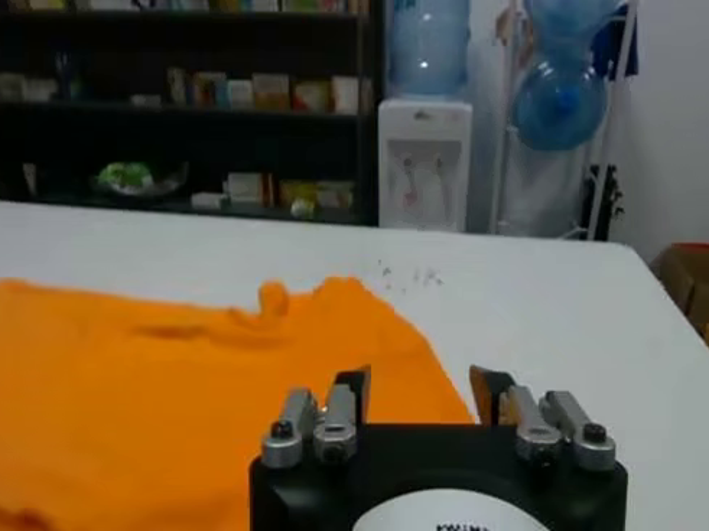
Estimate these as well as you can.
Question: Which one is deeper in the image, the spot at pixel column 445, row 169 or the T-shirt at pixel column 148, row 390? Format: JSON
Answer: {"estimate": "spot at pixel column 445, row 169"}

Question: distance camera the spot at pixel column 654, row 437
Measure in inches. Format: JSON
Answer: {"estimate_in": 13.1}

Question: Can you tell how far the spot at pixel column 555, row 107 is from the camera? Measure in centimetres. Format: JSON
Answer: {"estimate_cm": 128.9}

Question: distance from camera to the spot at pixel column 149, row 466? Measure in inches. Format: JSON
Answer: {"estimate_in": 13.4}

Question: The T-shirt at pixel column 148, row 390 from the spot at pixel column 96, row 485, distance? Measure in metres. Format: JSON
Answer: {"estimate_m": 0.098}

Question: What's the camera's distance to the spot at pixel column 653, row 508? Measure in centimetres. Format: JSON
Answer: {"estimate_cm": 28.2}

